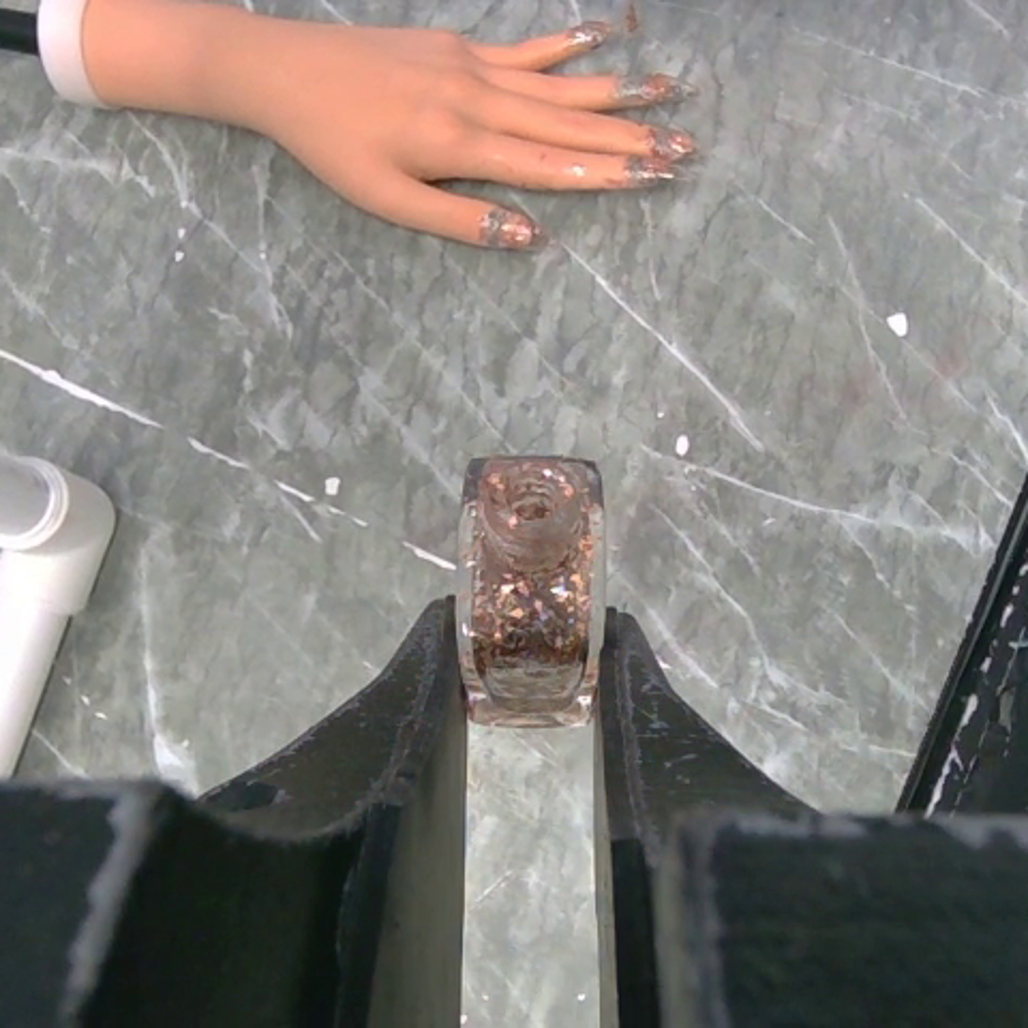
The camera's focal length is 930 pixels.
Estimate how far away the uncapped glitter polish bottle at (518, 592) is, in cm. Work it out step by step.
Actual size ≈ 1.8 cm
Endpoints: (459, 592), (602, 592)
Size in the image = 602 - 459 = 143 px
Distance from the camera = focal length * actual size / size in the image = 930 * 1.8 / 143 = 11.7 cm
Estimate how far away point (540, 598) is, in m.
0.118
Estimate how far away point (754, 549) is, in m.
0.372
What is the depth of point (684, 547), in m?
0.372
